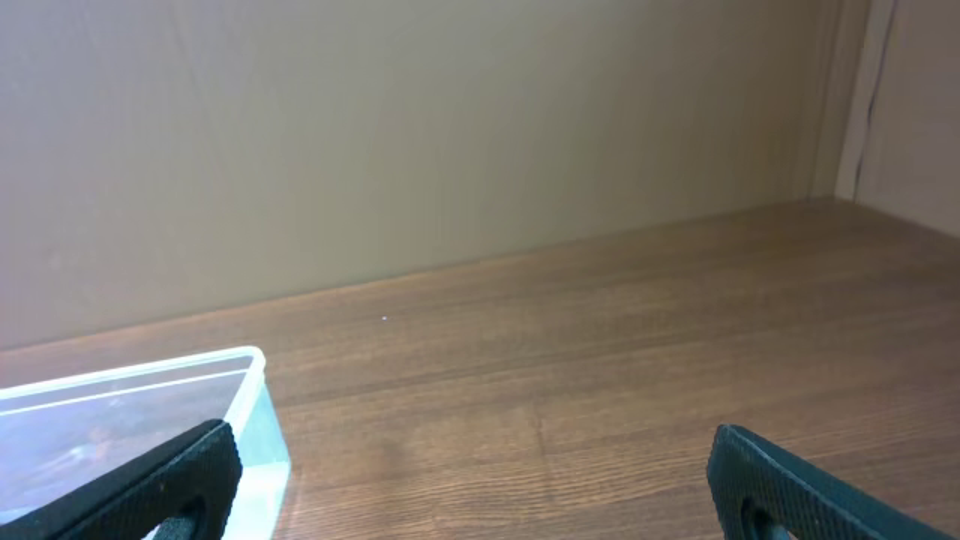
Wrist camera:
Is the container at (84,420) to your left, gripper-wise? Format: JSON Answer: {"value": true}
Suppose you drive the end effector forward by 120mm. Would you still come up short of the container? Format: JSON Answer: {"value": true}
